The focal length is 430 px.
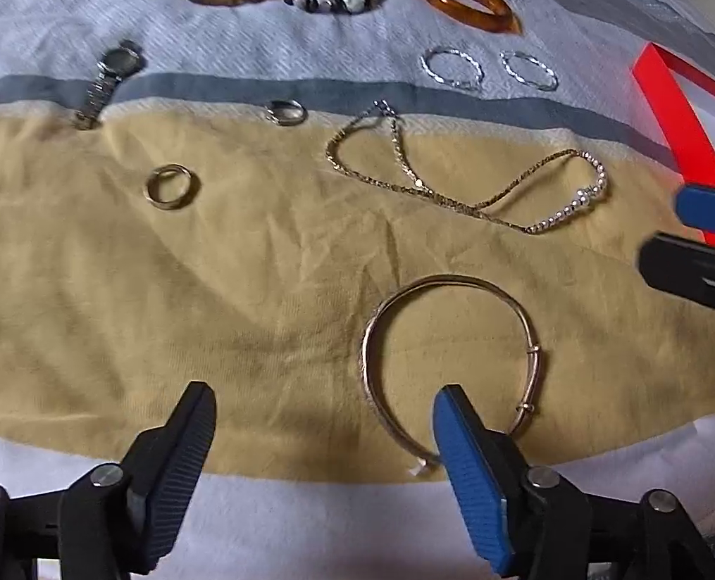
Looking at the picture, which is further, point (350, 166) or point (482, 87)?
point (482, 87)

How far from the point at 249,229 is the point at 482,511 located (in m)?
0.13

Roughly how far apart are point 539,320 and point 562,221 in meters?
0.06

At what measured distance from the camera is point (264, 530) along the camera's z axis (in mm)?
119

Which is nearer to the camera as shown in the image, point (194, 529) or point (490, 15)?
point (194, 529)

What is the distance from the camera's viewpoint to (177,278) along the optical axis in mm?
151

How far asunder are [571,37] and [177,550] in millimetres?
426

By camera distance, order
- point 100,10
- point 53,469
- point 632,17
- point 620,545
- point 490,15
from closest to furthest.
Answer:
1. point 620,545
2. point 53,469
3. point 100,10
4. point 490,15
5. point 632,17

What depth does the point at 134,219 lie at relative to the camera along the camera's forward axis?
156mm

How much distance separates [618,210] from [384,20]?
0.19 m

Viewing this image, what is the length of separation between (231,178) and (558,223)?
0.15 m

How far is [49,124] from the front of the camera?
0.17 metres

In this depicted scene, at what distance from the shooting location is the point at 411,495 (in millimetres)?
134

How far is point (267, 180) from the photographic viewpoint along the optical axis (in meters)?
0.17

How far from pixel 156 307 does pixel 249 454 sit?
6.2 centimetres

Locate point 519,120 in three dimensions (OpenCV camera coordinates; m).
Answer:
(0.093, -0.095, 0.221)

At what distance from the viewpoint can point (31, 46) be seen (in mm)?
189

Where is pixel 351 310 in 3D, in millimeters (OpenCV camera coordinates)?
(-2, 7, 156)

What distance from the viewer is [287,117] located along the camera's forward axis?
196mm

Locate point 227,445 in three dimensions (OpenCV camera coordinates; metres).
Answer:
(-0.042, 0.052, 0.133)

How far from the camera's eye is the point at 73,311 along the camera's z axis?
137 mm

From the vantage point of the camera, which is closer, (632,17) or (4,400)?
(4,400)

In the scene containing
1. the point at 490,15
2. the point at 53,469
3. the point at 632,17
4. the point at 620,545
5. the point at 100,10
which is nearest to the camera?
the point at 620,545
